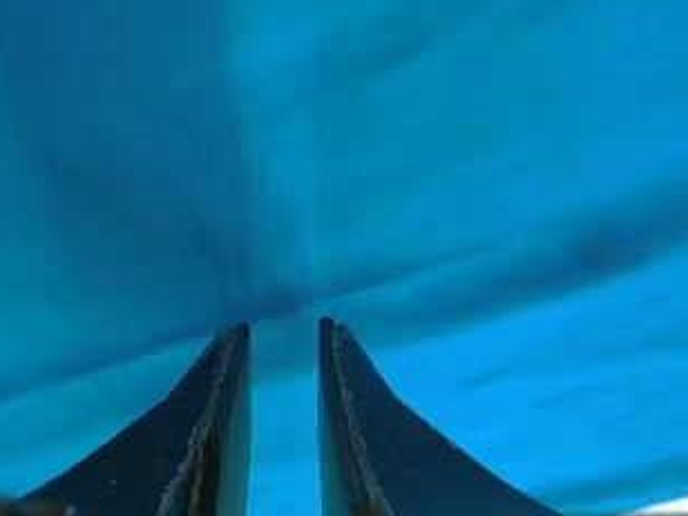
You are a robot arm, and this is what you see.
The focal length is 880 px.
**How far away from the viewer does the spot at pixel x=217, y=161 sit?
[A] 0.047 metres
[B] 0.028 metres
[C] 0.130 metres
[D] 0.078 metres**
C

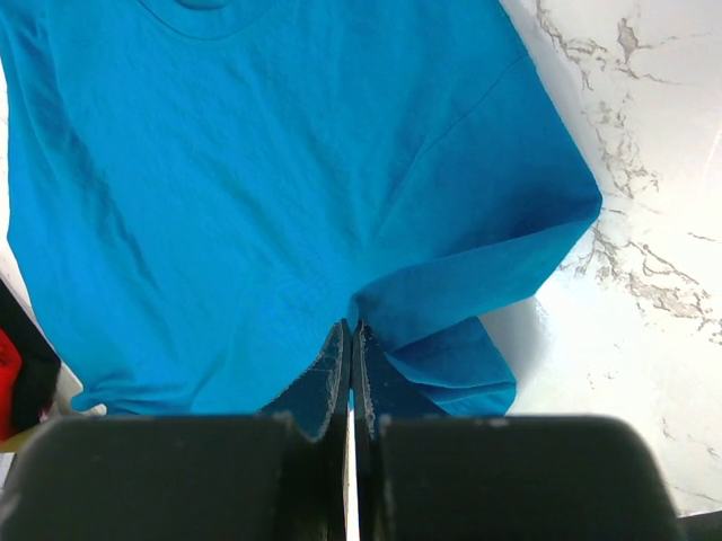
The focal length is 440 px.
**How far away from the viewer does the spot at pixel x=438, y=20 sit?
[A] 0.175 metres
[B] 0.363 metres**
A

